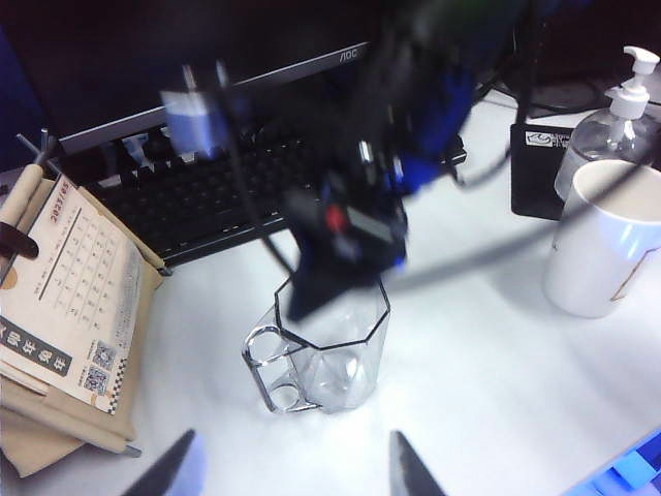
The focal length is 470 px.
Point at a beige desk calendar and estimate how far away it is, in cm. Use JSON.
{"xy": [74, 310], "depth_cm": 35.0}
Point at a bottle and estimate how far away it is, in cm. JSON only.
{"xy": [618, 131], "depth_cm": 47.9}
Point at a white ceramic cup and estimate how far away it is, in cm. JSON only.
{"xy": [600, 253], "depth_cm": 37.7}
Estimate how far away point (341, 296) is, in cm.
24.7
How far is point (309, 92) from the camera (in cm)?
62.8
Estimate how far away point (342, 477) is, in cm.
33.9
